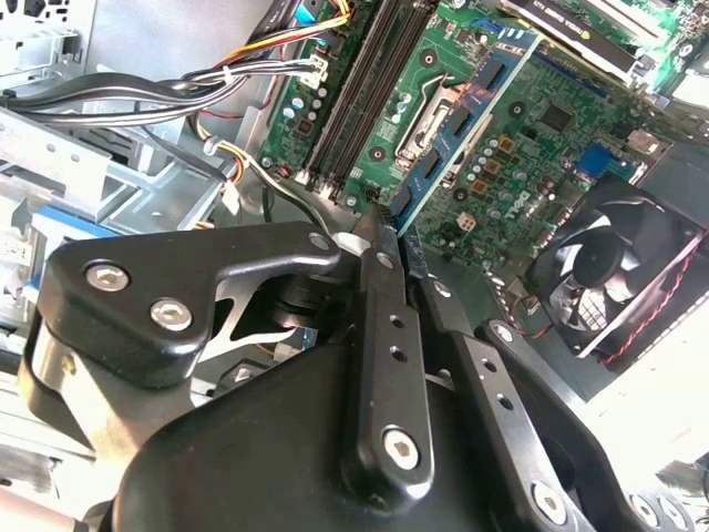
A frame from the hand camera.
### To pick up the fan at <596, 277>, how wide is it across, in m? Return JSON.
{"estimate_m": 0.094}

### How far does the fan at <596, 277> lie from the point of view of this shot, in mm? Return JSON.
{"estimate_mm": 263}

